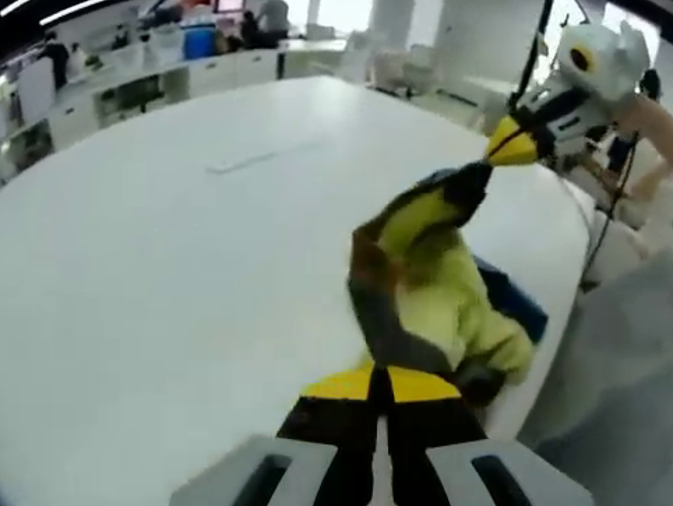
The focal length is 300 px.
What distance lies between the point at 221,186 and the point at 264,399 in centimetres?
35.3

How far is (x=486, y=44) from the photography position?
11.216 ft

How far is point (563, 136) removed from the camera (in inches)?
7.31

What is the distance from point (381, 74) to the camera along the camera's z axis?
316.7 cm

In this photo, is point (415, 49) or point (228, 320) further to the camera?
point (415, 49)

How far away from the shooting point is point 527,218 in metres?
0.463

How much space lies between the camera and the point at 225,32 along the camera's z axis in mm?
1776

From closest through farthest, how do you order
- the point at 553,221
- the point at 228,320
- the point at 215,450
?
the point at 215,450 < the point at 228,320 < the point at 553,221

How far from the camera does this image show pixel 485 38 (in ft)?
11.075

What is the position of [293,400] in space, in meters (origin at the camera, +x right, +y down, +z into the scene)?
(-0.040, 0.128, 0.235)

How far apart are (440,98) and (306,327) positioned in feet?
16.949

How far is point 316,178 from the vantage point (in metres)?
0.498

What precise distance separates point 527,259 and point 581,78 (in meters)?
0.290

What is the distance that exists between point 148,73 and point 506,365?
8.012ft

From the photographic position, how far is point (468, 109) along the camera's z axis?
4.053m

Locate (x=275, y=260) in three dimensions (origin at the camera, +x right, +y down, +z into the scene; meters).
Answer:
(-0.073, 0.009, 0.352)

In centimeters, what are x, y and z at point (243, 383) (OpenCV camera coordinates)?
(-8.7, 11.7, 24.1)

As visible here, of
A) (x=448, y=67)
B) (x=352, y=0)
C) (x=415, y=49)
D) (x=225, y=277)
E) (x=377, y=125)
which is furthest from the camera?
(x=352, y=0)

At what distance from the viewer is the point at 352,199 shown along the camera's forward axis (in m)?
0.458

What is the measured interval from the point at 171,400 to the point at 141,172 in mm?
467

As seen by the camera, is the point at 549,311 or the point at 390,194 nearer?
the point at 549,311

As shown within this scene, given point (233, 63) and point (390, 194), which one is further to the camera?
point (233, 63)

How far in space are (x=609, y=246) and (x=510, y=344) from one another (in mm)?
1036
